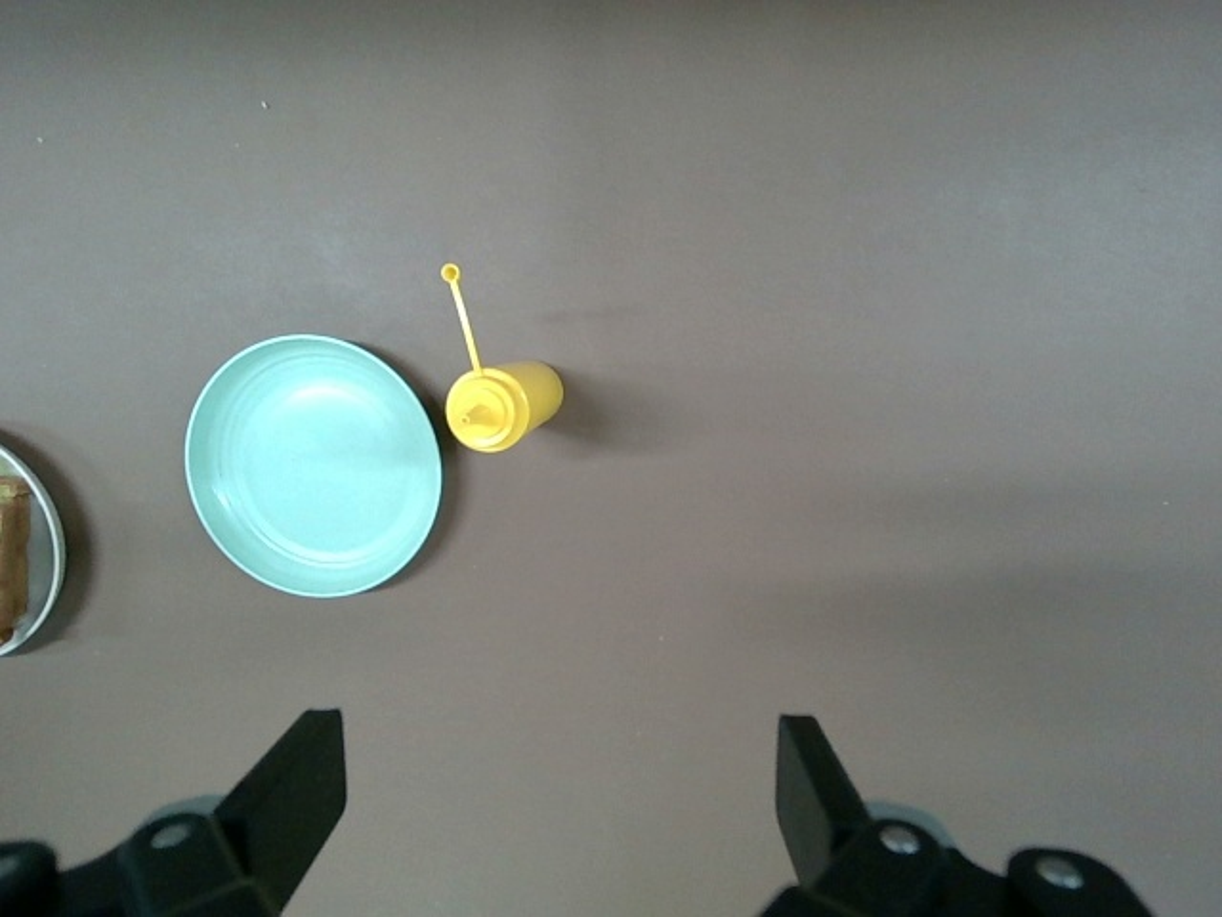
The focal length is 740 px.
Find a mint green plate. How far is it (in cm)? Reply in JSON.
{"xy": [312, 444], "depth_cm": 56.7}
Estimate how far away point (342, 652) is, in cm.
59.9
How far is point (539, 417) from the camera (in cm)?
47.0
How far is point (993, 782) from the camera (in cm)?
57.4
